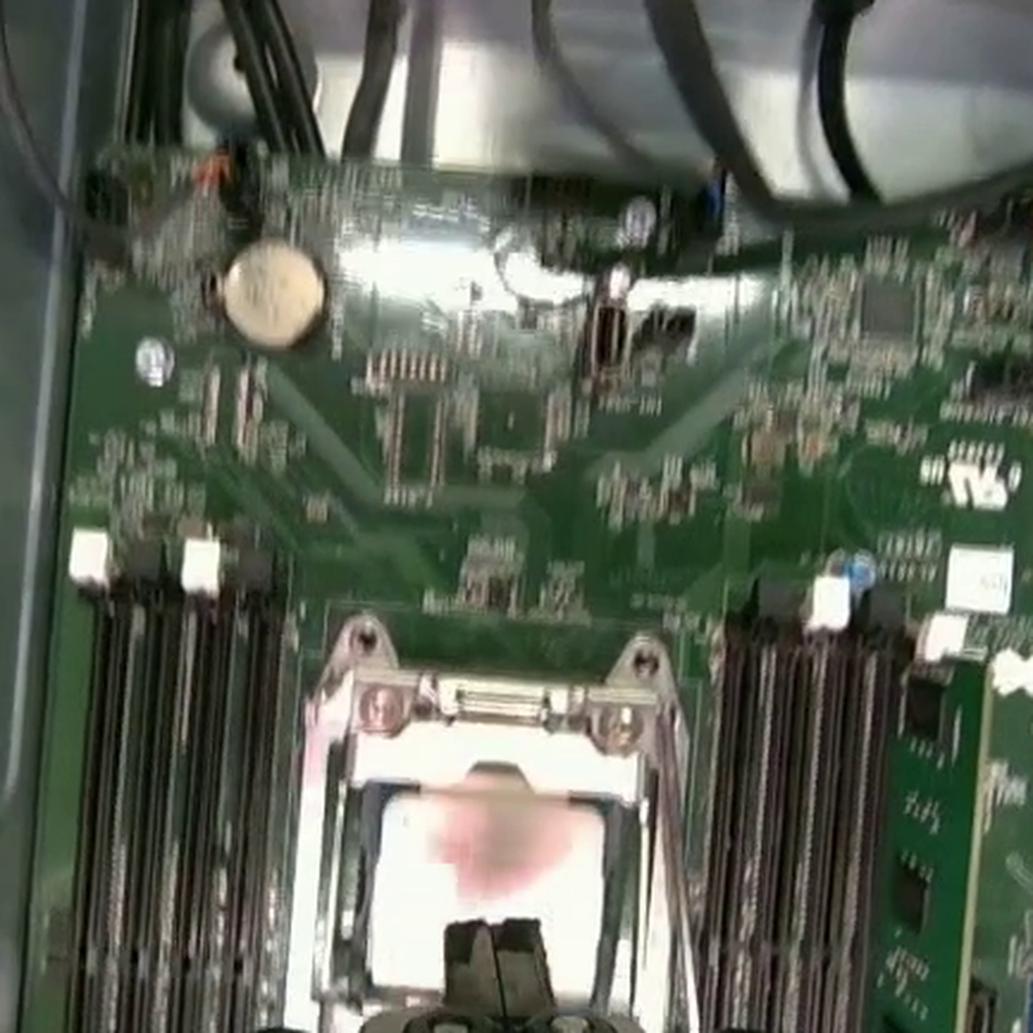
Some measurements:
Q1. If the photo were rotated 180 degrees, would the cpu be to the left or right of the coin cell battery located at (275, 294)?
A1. Left.

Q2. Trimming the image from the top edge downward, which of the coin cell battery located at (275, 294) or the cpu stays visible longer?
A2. The cpu.

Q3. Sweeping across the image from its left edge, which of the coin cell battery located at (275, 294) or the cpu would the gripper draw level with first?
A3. The coin cell battery.

